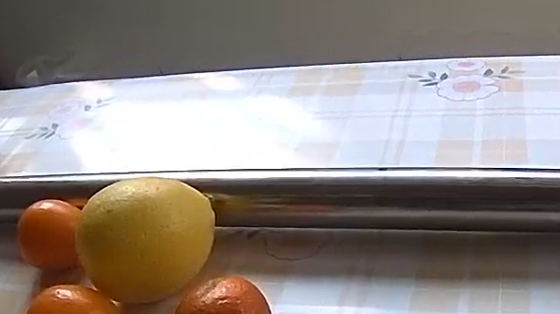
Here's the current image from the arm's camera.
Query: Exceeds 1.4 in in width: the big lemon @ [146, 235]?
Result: Yes
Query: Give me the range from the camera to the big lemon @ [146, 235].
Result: It's 11.1 in away.
